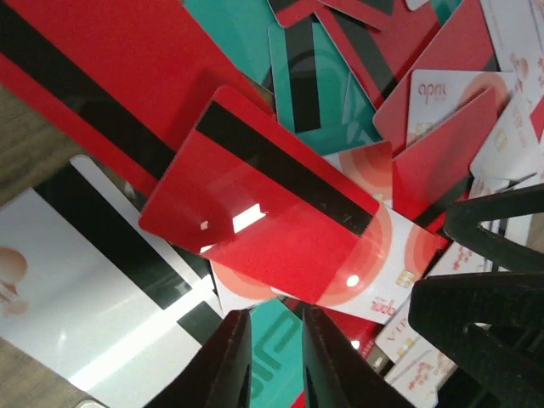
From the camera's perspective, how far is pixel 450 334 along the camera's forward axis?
3.47 inches

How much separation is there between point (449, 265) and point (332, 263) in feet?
0.286

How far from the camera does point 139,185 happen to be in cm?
10.9

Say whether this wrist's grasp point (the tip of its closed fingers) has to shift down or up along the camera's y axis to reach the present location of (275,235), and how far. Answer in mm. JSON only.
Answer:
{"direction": "up", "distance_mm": 24}

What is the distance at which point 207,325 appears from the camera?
0.428ft

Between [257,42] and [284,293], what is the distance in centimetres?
9.8

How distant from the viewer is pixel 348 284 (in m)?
0.155

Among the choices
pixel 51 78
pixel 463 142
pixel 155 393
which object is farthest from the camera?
pixel 463 142

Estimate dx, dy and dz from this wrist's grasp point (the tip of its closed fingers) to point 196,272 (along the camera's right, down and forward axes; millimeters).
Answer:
(-30, -10, 29)

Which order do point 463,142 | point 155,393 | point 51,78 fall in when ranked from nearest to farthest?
point 51,78
point 155,393
point 463,142

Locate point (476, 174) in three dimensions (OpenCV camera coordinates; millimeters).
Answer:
(111, -18, 182)

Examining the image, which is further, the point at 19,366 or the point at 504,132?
the point at 504,132

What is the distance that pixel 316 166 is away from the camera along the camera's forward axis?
0.416 feet

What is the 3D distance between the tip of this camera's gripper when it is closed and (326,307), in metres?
0.065

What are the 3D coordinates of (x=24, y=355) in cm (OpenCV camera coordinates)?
(-7.9, 4.7, 10.4)

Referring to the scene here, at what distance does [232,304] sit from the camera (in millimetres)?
132

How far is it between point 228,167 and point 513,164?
0.183 meters

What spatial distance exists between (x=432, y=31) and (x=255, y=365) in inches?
6.75

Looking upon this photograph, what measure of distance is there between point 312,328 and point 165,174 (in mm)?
65

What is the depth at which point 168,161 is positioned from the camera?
0.112 m

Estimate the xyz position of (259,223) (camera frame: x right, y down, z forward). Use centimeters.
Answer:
(-0.6, 0.6, 12.5)

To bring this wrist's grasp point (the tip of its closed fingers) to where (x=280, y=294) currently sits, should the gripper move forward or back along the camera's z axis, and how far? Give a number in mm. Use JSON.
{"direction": "forward", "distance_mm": 46}

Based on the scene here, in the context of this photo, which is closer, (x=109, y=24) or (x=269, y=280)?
(x=109, y=24)

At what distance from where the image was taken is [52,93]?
0.093 m

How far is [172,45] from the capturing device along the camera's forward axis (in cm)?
10.5

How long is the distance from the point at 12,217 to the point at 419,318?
0.395 ft

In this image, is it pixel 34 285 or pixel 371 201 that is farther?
pixel 371 201
